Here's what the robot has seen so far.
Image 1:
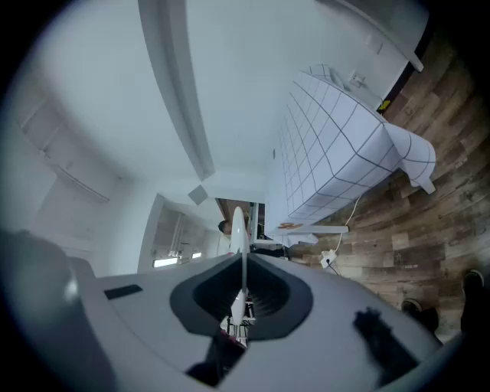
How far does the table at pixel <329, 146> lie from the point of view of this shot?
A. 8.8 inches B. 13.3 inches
A
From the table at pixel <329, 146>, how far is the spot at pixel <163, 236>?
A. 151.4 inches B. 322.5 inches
A
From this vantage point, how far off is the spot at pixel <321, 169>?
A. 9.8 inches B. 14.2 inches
A
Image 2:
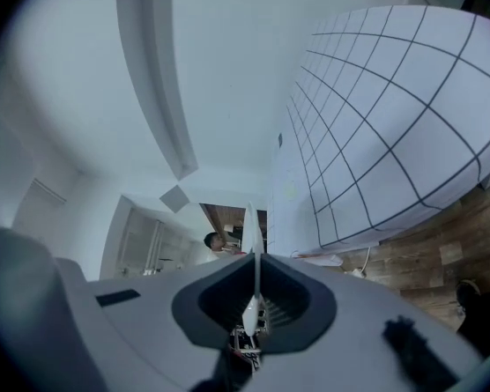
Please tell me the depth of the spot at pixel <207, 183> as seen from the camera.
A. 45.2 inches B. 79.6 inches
A
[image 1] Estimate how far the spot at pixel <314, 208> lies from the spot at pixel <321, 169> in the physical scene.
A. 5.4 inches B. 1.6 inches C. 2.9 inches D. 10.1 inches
A
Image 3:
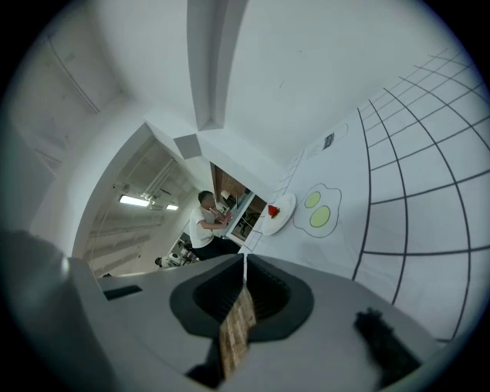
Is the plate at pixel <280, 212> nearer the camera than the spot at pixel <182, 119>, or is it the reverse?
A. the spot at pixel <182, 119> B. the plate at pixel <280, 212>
B
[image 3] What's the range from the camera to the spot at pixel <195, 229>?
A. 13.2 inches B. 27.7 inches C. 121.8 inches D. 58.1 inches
D
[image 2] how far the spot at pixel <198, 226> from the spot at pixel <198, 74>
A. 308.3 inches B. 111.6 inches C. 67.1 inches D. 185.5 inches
B
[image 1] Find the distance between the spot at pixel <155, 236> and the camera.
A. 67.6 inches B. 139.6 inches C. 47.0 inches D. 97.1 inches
D
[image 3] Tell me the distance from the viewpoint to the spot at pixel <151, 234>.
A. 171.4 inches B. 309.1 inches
A
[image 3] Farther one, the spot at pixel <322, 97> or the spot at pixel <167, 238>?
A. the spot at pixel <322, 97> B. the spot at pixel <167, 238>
B
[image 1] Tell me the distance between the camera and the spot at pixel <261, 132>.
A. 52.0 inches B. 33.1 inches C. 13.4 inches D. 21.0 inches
B
